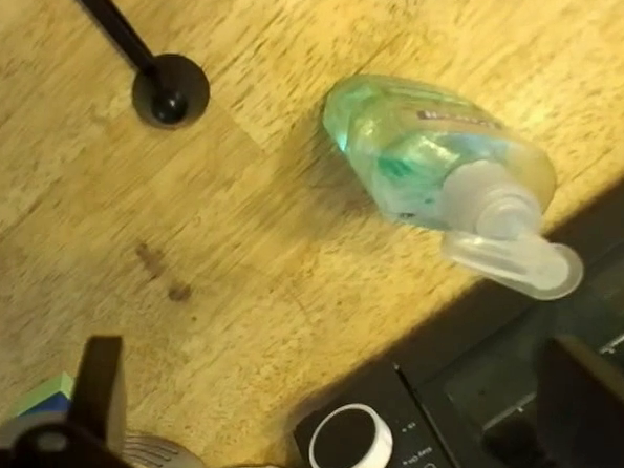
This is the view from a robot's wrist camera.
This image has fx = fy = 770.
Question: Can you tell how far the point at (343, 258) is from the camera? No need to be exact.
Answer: approximately 44 cm

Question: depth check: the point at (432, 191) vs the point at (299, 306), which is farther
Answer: the point at (299, 306)

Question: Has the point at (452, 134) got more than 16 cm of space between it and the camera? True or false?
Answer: true

